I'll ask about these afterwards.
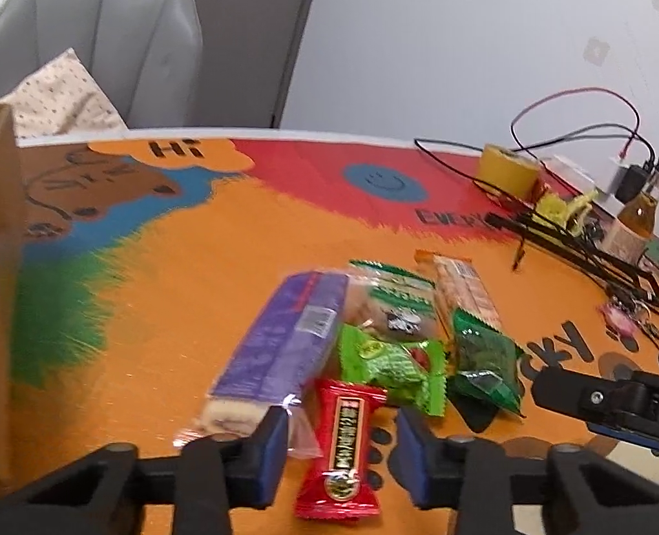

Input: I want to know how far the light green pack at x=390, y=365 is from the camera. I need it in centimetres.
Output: ~23.8 cm
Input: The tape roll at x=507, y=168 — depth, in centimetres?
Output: ~56.2 cm
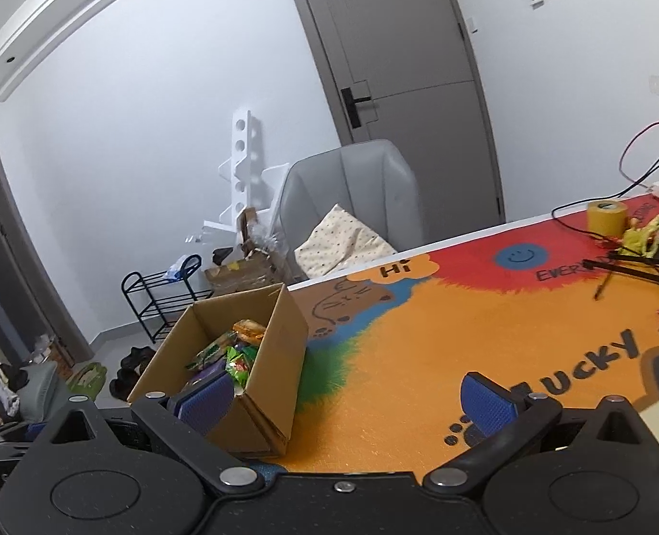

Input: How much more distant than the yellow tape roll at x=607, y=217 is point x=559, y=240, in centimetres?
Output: ~7.2 cm
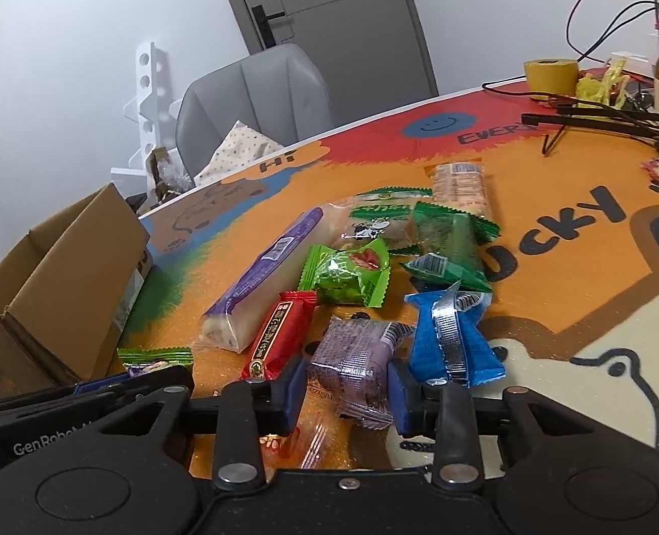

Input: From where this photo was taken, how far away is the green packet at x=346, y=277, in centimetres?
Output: ~21.1 cm
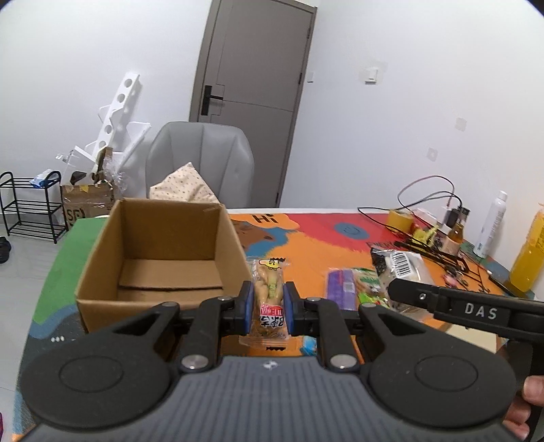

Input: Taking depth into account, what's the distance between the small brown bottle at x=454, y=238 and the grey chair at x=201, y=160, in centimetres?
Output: ~103.1 cm
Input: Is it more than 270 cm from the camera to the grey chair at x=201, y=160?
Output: No
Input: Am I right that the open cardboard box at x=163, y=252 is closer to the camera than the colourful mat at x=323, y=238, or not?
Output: Yes
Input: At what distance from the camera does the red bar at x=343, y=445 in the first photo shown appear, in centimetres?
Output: ~19.9 cm
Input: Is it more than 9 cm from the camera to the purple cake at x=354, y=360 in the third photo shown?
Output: Yes
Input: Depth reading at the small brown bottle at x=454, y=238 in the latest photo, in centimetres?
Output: ~56.1 cm
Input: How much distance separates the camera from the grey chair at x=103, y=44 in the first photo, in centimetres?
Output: ~86.8 cm
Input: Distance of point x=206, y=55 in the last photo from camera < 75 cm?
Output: No
